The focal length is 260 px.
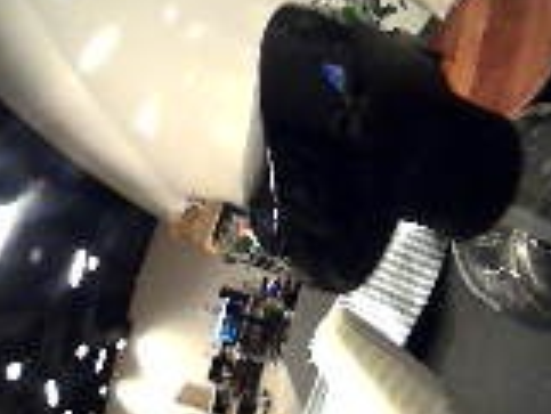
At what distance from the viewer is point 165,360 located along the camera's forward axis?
4.996 meters

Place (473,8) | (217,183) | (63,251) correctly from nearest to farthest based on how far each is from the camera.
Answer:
(473,8) < (217,183) < (63,251)

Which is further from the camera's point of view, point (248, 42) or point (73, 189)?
point (73, 189)

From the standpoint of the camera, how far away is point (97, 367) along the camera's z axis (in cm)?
445.7

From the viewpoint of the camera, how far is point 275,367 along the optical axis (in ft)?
13.762

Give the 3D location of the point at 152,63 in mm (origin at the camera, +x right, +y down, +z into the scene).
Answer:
(-551, -627, 992)

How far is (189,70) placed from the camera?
0.988m

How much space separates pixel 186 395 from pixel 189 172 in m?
4.950

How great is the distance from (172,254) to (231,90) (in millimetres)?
5701

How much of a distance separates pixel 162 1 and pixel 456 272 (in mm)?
1045

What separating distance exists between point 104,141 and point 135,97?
145.9 centimetres

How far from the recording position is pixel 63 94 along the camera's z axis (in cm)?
163.8

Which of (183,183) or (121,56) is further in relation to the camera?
(183,183)

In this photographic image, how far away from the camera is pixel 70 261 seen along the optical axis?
366.5cm

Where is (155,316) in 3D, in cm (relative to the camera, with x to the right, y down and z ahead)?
(-274.2, 250.8, 542.2)

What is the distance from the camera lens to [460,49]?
0.254 meters

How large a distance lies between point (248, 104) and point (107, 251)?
5005 millimetres

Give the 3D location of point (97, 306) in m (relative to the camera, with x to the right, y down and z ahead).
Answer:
(-3.598, 2.022, 4.479)

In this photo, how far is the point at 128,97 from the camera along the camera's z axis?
1.292 m

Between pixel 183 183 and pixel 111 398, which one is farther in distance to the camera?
pixel 111 398

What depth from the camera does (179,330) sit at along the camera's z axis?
5284mm

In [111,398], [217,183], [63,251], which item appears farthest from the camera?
[111,398]

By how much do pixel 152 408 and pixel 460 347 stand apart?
6727 mm
